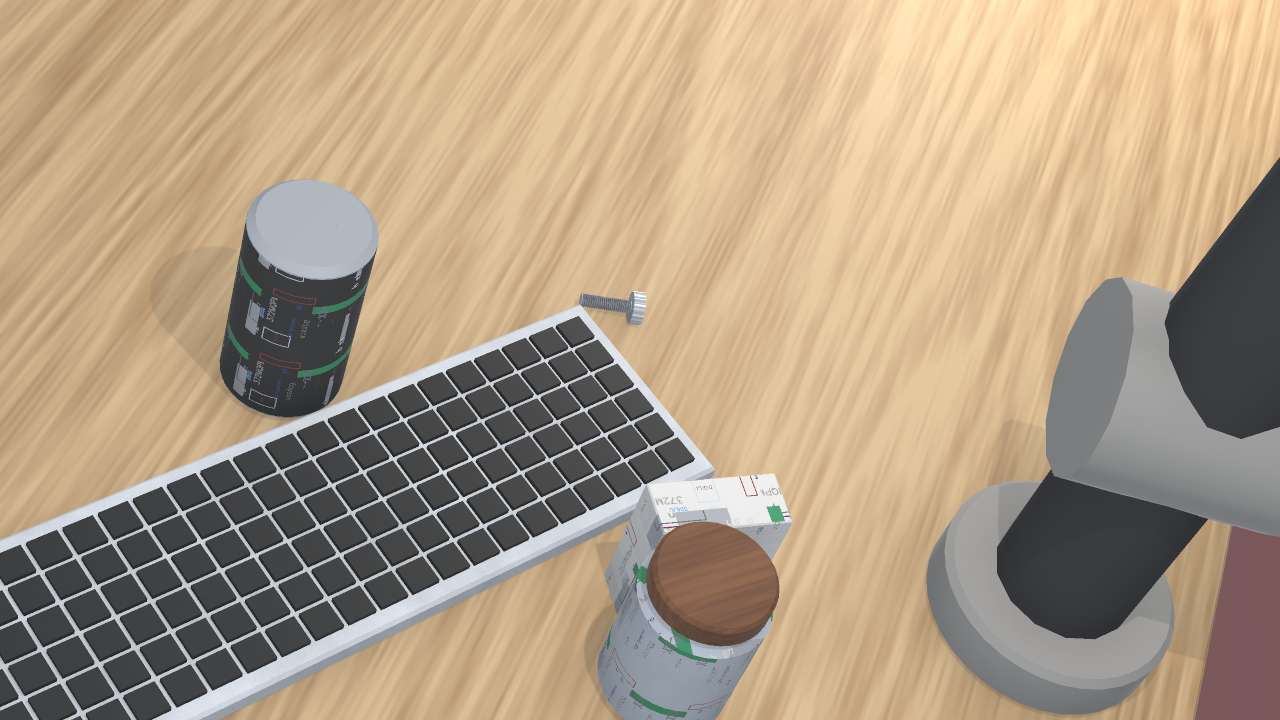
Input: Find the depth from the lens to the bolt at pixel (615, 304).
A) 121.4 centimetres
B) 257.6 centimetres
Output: A
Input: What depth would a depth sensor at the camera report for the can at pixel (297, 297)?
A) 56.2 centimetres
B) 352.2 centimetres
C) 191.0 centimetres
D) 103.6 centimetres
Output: D
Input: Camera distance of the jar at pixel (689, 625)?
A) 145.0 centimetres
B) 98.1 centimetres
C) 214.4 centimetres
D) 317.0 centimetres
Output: B
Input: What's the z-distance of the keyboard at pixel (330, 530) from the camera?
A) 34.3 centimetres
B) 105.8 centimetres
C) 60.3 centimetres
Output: B
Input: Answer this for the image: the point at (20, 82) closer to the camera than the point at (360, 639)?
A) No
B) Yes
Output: A
